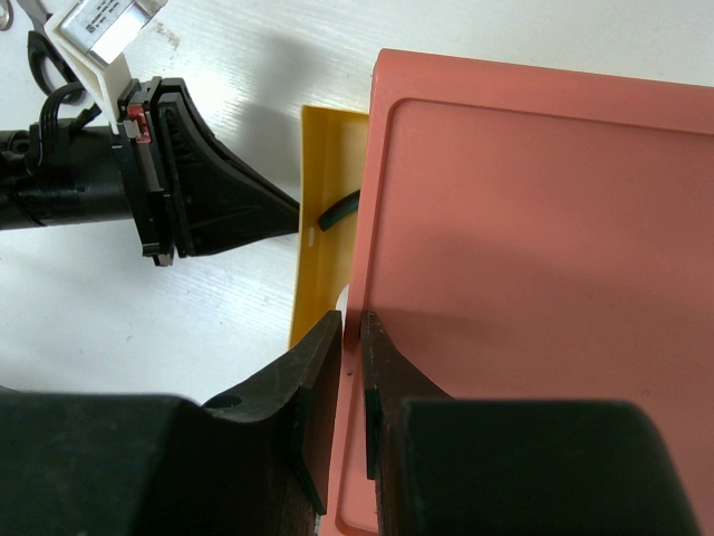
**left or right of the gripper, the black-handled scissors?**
Left!

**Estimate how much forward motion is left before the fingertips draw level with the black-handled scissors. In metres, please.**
Around 0.28 meters forward.

